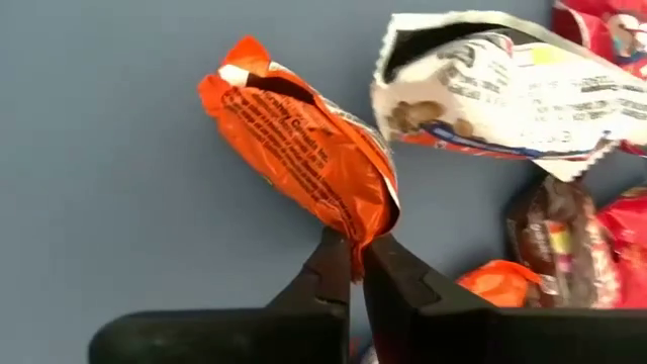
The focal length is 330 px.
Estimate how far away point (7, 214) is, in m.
0.082
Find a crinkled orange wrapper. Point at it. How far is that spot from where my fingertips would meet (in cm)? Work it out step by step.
Where the fingertips would meet: at (356, 239), depth ≈ 10.9 cm
Crinkled orange wrapper: at (308, 146), depth ≈ 8.0 cm
Forward = object depth - fingertip depth = 8.0 - 10.9 = -2.9 cm
Right of the fingertips ≈ -1.5 cm
Down from the fingertips ≈ -2.8 cm
Total distance = sqrt(forward^2 + right^2 + down^2) = sqrt((-2.9)^2 + (-1.5)^2 + (-2.8)^2) = 4.3 cm
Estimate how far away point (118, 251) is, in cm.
9.2
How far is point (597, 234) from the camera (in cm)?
12.2
